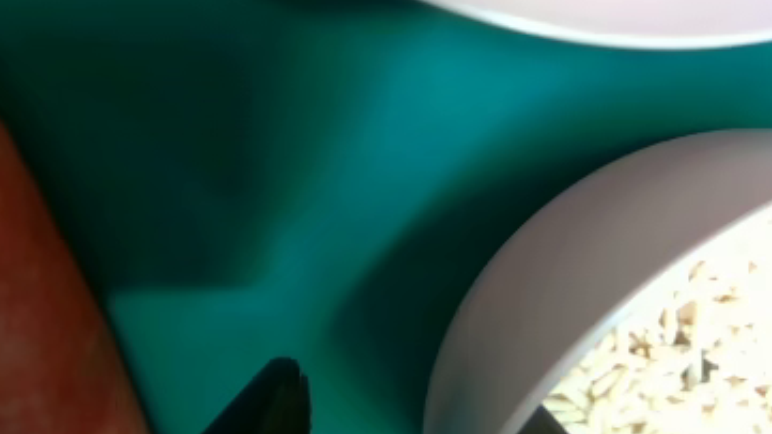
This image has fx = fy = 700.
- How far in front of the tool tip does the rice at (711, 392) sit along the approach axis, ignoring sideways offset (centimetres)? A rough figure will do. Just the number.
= 1
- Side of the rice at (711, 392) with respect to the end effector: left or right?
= right
